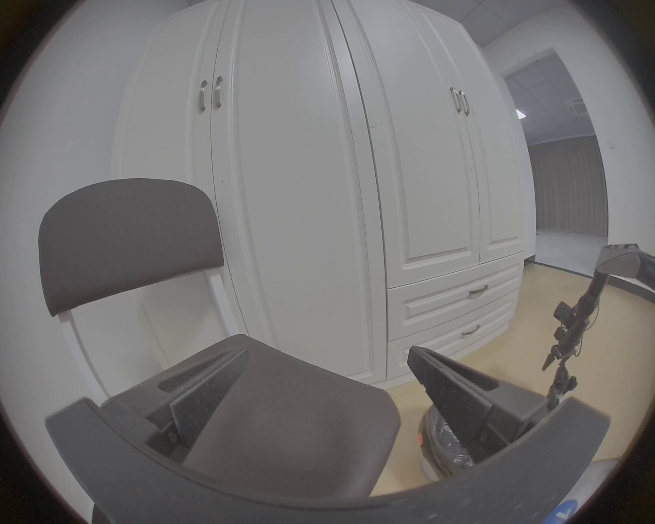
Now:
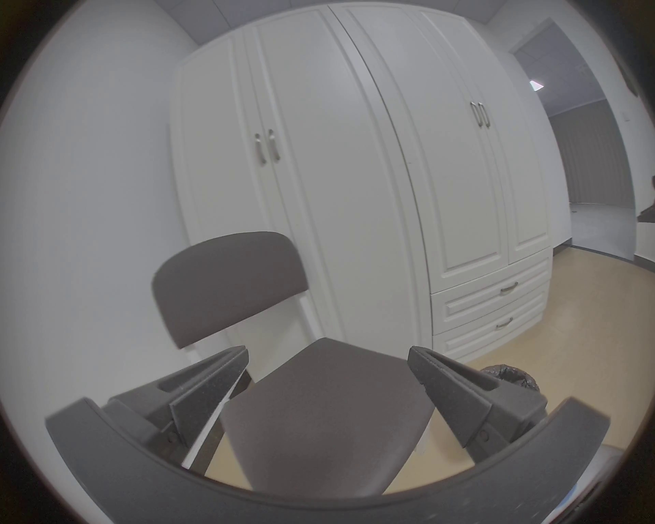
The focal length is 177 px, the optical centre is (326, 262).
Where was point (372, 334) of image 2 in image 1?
[310, 335]
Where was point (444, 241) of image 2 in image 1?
[406, 224]
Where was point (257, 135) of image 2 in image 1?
[204, 82]
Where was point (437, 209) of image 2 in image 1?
[401, 185]
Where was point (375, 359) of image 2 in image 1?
[297, 370]
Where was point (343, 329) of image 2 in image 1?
[272, 325]
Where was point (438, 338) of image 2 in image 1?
[394, 345]
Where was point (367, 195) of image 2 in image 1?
[314, 153]
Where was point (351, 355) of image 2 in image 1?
[265, 361]
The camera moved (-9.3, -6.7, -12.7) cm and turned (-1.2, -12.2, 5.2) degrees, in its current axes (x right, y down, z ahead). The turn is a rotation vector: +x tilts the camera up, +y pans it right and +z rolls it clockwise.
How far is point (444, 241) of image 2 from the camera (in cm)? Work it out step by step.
Same point in image 1: (406, 224)
Lens distortion: too large to triangulate
Depth ≈ 52.0 cm
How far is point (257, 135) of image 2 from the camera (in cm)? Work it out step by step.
Same point in image 1: (204, 82)
Lens distortion: too large to triangulate
Depth ≈ 47.0 cm
